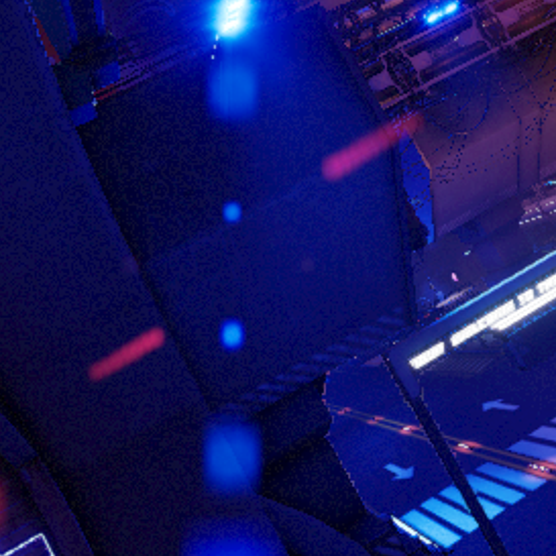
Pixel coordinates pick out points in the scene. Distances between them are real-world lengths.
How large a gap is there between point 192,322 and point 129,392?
194cm

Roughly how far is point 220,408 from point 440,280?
2287 inches

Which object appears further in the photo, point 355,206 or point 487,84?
point 487,84

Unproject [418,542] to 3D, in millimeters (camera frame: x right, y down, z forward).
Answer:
(3238, 6218, 15779)

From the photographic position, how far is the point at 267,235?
444 inches

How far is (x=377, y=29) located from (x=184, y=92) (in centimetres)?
2147

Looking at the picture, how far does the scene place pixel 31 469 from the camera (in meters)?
9.54

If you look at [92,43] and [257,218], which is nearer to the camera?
[92,43]

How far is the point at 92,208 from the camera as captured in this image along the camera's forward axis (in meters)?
7.75

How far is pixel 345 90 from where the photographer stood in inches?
448

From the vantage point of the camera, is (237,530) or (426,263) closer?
(237,530)

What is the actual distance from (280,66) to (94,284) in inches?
202

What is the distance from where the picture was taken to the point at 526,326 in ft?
43.0

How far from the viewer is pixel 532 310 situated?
13.2 m

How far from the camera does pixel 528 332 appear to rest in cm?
1311

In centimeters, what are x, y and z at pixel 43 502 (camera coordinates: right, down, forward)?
(-355, 336, 963)

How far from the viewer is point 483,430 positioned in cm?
2847

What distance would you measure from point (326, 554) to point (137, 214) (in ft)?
23.1

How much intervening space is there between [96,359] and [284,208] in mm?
3991

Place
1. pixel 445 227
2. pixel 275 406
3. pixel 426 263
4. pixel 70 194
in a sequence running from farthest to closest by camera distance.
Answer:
pixel 426 263 → pixel 445 227 → pixel 275 406 → pixel 70 194

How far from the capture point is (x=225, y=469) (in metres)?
10.5

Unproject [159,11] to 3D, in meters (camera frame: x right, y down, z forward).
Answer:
(-11.43, -25.45, 60.82)

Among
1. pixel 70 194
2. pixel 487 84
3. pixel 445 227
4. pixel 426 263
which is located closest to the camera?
pixel 70 194
